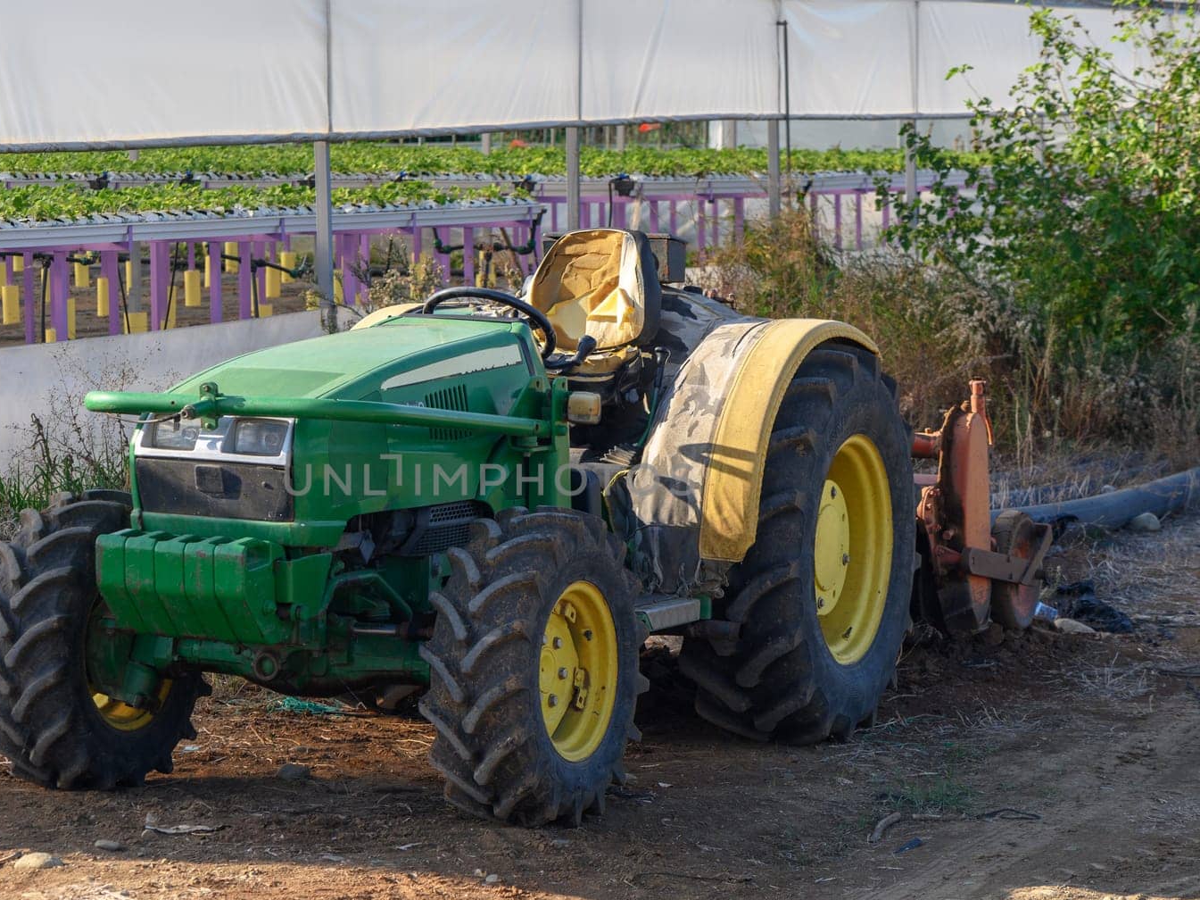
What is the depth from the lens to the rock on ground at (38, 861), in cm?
849.2
